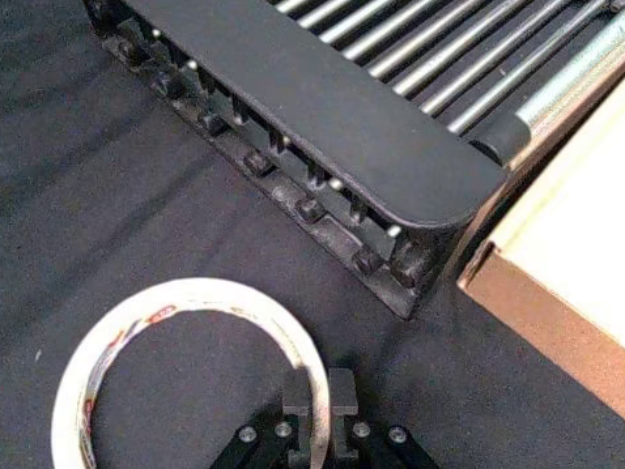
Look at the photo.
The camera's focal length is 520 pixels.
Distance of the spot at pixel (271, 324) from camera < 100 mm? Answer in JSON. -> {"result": false}
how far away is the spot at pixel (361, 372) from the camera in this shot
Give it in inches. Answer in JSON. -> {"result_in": 7.4}
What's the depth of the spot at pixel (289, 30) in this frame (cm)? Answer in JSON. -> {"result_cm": 15.1}
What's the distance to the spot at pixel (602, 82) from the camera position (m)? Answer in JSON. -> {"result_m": 0.176}
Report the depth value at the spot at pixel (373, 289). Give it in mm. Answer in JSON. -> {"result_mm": 203}
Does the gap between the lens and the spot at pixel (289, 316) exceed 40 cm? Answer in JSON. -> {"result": false}
